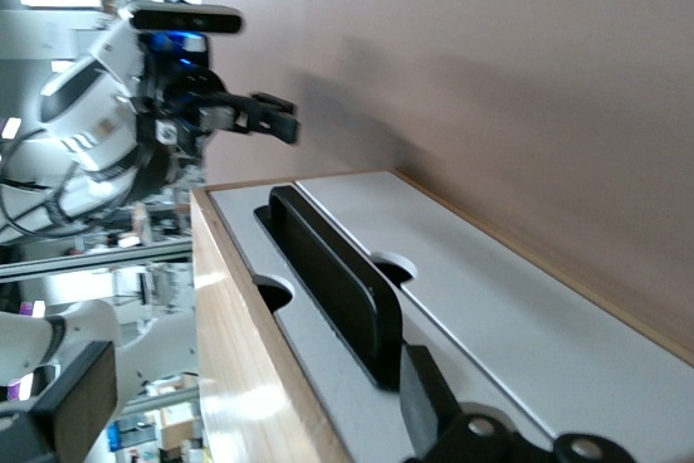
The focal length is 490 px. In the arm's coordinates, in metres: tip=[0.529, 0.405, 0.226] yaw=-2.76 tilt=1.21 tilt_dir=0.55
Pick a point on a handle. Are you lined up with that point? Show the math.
Handle: pixel (330, 277)
Going straight down, the gripper lands at: (685, 248)
Gap right in the picture ≈ -0.094 m
Gap up in the picture ≈ -0.030 m
Picture right, in the arm's axes = (cos(yaw), sin(yaw)) = (cos(-2.76), sin(-2.76)) = (-0.928, -0.372)
Picture up, in the arm's axes = (-sin(yaw), cos(yaw)) = (0.372, -0.928)
Move = gap right · picture right + gap up · picture up = -0.094 · (-0.928, -0.372) + (-0.030) · (0.372, -0.928) = (0.076, 0.063) m
New position = tip + move = (0.529, 0.405) + (0.076, 0.063) = (0.605, 0.468) m
Length of the move = √(0.076² + 0.063²) = 0.099 m
Lined up (within 0.02 m)? 0.099 ≥ 0.02, so no
